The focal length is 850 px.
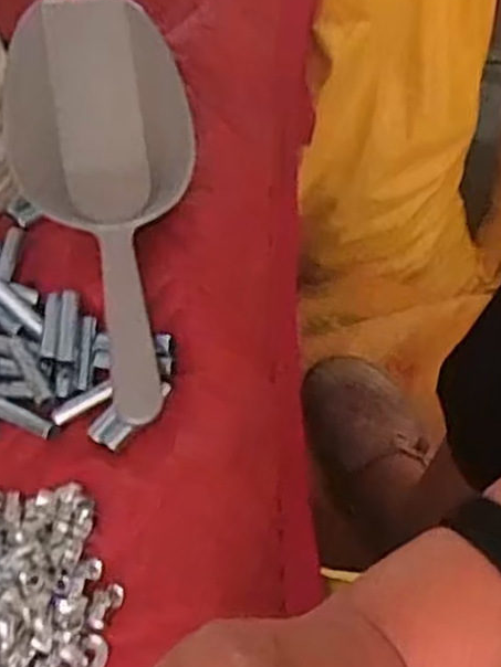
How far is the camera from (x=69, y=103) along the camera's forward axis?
0.570 metres

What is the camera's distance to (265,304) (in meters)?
0.538

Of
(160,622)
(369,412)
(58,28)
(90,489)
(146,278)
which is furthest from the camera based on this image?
(369,412)

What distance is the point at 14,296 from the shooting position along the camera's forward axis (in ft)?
1.695

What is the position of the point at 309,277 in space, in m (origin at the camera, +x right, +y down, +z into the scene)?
(0.063, -0.057, 0.918)

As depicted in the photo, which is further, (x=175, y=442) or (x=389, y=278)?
(x=389, y=278)

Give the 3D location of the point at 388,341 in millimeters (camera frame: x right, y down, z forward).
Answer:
(132, 9, 808)

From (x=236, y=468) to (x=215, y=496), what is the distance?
0.021 metres

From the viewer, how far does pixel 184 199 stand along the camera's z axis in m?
0.539

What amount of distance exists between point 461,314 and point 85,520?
1.678 feet

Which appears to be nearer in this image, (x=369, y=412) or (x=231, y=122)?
(x=231, y=122)

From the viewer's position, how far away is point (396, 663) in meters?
0.300

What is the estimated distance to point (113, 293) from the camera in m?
0.491

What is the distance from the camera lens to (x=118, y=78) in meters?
0.574

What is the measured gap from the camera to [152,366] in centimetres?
47.5

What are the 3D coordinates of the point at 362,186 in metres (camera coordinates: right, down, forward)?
(0.109, -0.139, 0.839)

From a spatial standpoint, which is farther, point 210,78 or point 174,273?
point 210,78

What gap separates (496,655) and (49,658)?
0.698ft

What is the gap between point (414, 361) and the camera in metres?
0.793

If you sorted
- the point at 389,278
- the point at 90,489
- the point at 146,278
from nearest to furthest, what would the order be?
the point at 90,489 → the point at 146,278 → the point at 389,278

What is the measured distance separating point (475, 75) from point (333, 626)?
652mm

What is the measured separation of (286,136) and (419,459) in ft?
0.944

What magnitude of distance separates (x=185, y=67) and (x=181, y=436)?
296mm
